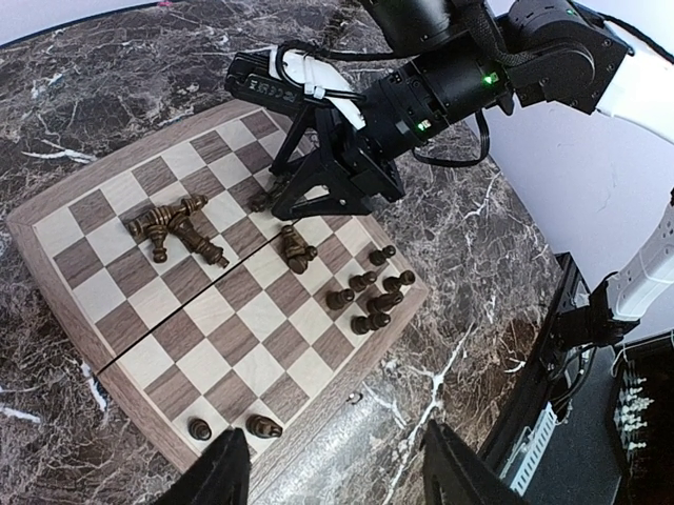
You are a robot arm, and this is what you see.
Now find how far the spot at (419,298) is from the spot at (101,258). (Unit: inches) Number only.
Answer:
11.7
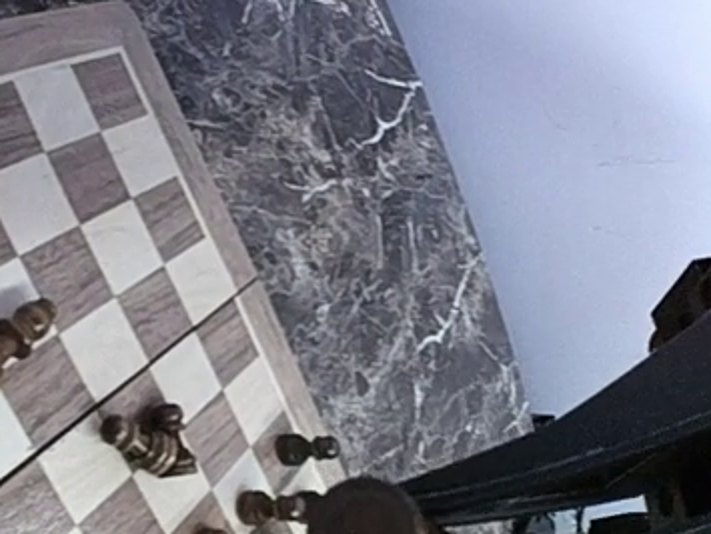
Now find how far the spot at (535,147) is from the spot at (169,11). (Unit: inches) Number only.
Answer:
17.8
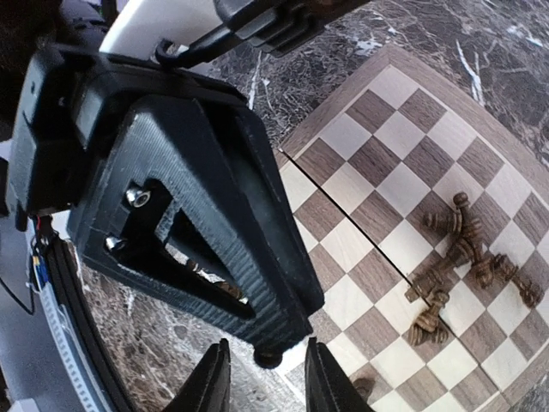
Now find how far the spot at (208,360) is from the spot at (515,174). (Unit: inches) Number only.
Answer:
9.2
